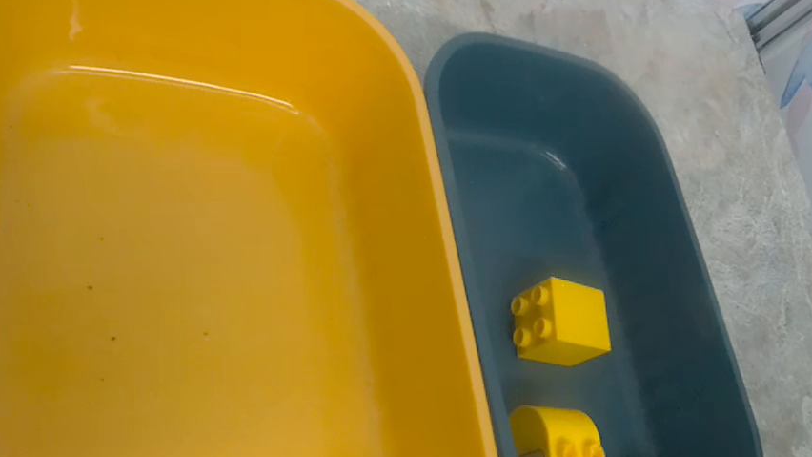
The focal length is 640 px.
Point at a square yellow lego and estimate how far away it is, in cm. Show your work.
Position in the image: (558, 314)
Endpoints: (514, 325), (606, 318)
Size in pixels = sqrt((606 - 514)^2 + (325 - 318)^2) = 92 px
Physical size ≈ 4.8 cm
Depth = focal length * physical size / size in pixels = 640 * 4.8 / 92 = 33.4 cm
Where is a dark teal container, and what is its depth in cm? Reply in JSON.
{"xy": [564, 198], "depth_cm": 40.0}
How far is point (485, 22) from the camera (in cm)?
42.6
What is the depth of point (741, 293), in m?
0.489
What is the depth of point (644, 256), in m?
0.375
